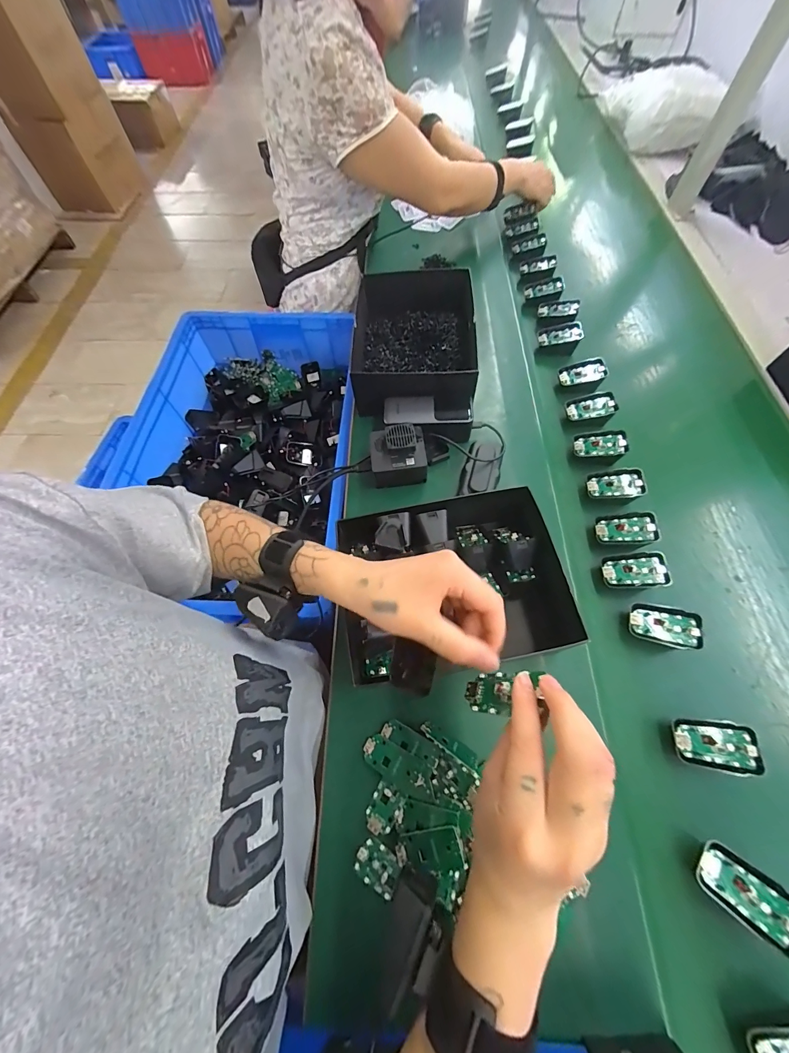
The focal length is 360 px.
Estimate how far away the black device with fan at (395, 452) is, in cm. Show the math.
Edge pixels: (399, 423), (399, 486)
True size ≈ 9.0 cm
Size in the image = 486 - 423 = 63 px
Depth = focal length * true size / size in the image = 360 * 9.0 / 63 = 51.4 cm
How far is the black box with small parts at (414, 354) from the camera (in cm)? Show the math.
Edge pixels: (438, 270), (438, 421)
True size ≈ 25.1 cm
Size in the image = 421 - 270 = 151 px
Depth = focal length * true size / size in the image = 360 * 25.1 / 151 = 59.8 cm
